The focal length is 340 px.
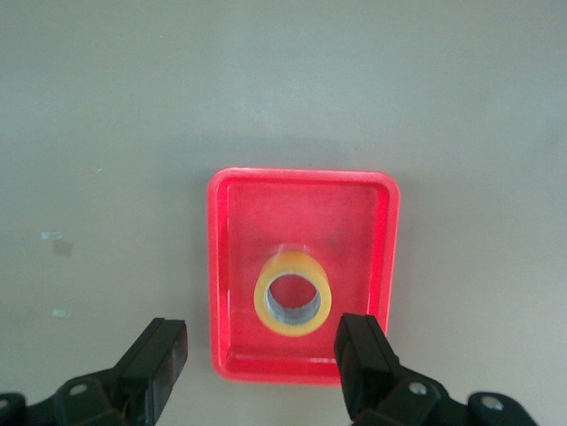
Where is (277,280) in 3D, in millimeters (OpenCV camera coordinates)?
(-12, 102, 530)

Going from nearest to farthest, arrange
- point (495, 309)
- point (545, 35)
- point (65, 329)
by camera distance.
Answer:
point (545, 35)
point (495, 309)
point (65, 329)

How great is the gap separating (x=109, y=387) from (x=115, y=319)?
1.592 feet

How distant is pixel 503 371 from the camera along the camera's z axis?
547 millimetres

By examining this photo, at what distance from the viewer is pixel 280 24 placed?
45.6 cm

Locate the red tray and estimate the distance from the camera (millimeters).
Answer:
(237, 258), 524 millimeters

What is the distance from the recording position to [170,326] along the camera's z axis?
187 mm

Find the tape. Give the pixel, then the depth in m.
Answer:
(266,310), 0.486 m

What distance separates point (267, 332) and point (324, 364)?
4.16 inches

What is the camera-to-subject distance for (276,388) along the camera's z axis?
0.569 metres

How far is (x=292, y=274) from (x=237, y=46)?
335 mm

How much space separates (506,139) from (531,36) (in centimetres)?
13.3

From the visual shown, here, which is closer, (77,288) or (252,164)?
(252,164)

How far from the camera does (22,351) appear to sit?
57.2 cm

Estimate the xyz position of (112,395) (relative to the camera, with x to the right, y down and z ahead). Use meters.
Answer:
(-0.065, 0.068, 0.127)

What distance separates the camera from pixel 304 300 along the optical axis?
534mm

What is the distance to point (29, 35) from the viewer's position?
1.543 feet

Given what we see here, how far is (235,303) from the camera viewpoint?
1.773 feet

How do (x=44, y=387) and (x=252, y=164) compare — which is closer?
(x=252, y=164)
